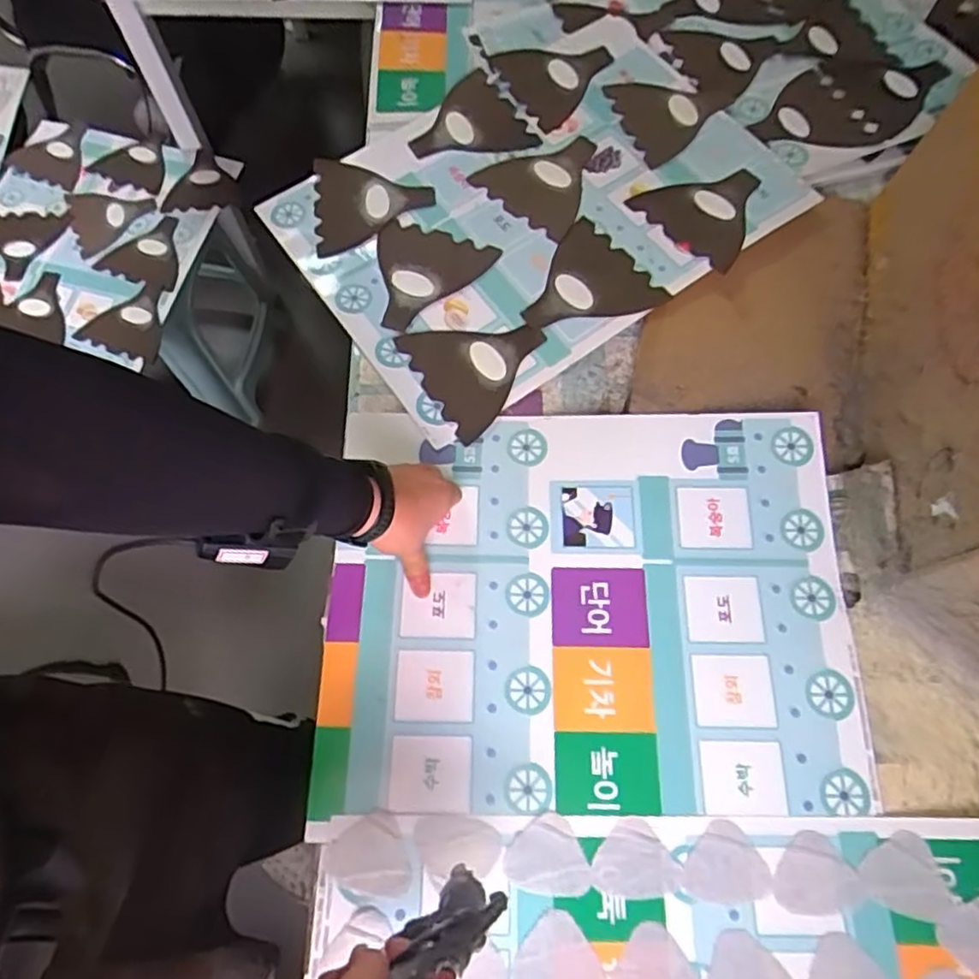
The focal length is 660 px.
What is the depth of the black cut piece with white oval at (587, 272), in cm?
70.2
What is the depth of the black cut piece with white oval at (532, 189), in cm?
76.2
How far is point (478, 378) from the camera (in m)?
0.671
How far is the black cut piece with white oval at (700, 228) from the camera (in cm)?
73.1
